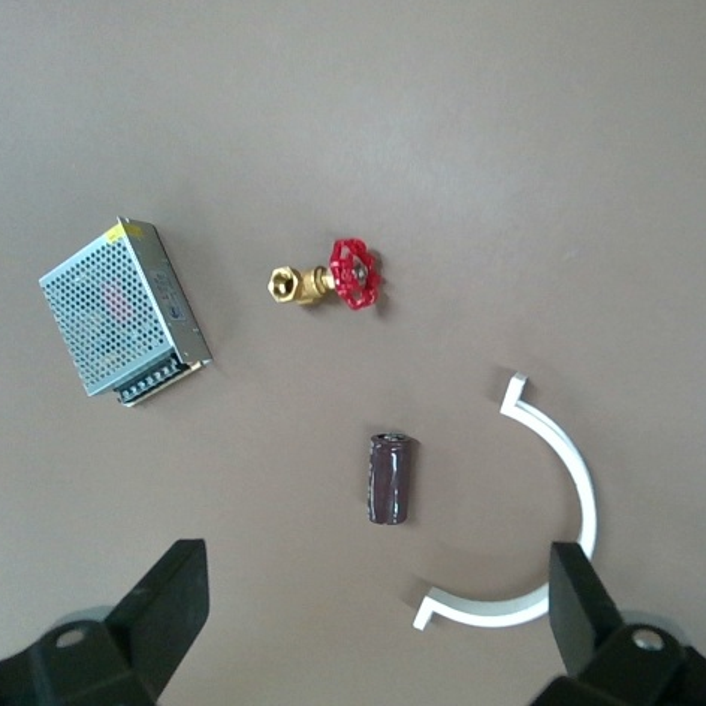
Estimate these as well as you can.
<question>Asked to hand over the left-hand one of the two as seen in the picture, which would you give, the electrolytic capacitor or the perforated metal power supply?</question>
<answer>the perforated metal power supply</answer>
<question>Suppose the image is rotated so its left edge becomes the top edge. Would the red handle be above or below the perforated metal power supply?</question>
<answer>below</answer>
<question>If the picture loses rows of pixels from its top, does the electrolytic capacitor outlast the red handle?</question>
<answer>yes</answer>
